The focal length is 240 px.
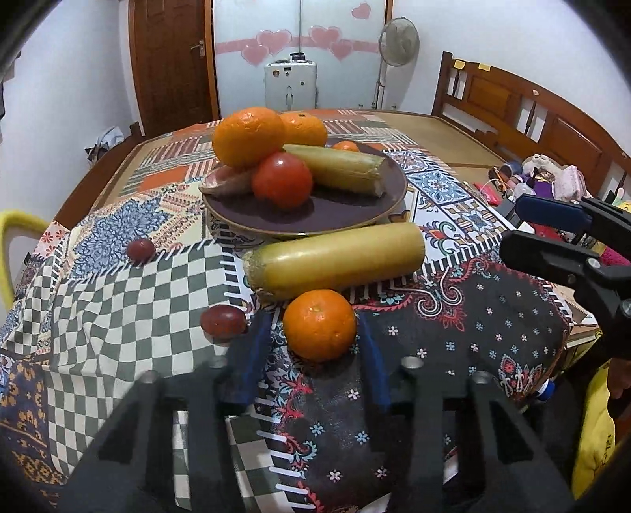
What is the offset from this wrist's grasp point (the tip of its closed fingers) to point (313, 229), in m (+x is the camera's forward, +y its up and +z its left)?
(0.041, 0.052, 0.002)

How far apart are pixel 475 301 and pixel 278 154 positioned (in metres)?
0.19

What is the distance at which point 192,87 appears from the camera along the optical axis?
1.78m

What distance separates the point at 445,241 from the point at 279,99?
1697 millimetres

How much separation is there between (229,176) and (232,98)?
6.460 ft

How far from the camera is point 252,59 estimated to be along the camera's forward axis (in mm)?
1416

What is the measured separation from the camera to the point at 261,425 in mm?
95

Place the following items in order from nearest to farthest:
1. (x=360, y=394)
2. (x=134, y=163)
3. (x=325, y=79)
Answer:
(x=360, y=394) → (x=134, y=163) → (x=325, y=79)

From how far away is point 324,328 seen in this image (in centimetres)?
10.4

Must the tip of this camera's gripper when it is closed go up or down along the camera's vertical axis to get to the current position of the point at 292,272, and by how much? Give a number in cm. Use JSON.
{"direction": "up", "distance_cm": 2.5}

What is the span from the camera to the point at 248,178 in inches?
7.87

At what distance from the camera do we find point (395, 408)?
0.212 feet

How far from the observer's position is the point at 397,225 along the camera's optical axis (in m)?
0.15

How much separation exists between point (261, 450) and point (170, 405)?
0.185 ft

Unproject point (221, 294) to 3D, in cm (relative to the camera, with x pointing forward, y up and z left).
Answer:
(15.1, -2.7, 6.3)

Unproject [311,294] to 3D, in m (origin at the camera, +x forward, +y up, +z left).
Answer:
(0.117, -0.019, 0.002)

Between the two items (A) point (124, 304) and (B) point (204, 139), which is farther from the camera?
(B) point (204, 139)

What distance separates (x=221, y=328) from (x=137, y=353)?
67 mm

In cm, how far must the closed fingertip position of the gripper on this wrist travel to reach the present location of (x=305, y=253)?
3.6

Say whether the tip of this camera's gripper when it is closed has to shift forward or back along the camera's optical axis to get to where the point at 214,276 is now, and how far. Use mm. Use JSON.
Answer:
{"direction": "forward", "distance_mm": 31}

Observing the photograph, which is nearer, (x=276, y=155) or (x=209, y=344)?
(x=209, y=344)

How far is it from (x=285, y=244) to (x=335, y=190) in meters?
0.10

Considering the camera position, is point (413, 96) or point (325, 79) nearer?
point (413, 96)

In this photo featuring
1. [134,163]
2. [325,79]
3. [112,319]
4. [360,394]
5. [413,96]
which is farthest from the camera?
[325,79]

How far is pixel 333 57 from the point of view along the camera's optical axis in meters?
1.55

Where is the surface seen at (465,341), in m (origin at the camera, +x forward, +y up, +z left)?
(0.125, -0.055, -0.094)

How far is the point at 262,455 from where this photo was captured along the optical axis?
8.4 cm
